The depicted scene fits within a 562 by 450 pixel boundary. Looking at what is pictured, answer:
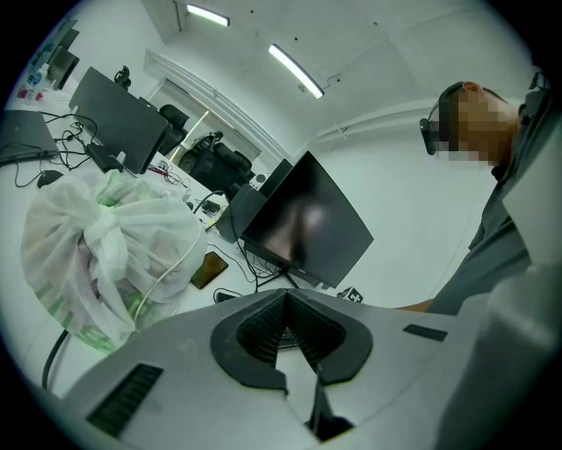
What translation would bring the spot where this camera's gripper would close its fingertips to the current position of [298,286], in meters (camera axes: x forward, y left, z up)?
(0.538, -0.077, -0.269)

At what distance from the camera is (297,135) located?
9.288ft

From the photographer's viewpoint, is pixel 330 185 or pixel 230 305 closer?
pixel 230 305

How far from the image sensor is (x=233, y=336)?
48mm

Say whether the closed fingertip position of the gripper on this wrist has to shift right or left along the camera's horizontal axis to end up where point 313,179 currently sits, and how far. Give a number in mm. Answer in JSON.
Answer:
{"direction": "right", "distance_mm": 98}

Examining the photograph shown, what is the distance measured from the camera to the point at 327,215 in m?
0.496

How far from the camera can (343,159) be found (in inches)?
87.18

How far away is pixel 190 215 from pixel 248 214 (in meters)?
0.280

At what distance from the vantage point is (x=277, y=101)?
7.771 ft

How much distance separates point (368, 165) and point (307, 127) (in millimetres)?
1986

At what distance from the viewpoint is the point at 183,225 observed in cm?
20.3

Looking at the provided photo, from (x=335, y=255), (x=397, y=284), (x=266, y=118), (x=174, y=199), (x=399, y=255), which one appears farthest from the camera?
(x=266, y=118)

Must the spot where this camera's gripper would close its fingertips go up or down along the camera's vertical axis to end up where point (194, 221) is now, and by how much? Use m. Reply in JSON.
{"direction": "up", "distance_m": 0.058}

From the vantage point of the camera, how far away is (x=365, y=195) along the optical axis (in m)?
1.420

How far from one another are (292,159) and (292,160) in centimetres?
2.8

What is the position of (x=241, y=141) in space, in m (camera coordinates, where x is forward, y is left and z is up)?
(2.987, 1.041, 2.127)

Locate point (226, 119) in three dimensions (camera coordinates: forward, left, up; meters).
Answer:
(2.642, 1.378, 2.584)

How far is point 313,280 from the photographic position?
0.754 meters

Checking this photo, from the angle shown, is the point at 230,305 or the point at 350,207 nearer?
the point at 230,305

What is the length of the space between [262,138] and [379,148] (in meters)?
2.449

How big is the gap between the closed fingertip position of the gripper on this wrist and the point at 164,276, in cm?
18.2

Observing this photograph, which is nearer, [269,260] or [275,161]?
[269,260]

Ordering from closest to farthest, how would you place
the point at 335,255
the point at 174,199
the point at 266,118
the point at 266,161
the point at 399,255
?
the point at 174,199, the point at 335,255, the point at 399,255, the point at 266,118, the point at 266,161

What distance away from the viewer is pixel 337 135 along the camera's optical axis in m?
2.310

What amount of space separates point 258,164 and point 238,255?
3.191 metres

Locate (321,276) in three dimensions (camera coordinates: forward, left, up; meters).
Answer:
(0.600, -0.193, -0.253)

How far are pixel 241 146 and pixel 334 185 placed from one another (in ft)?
11.178
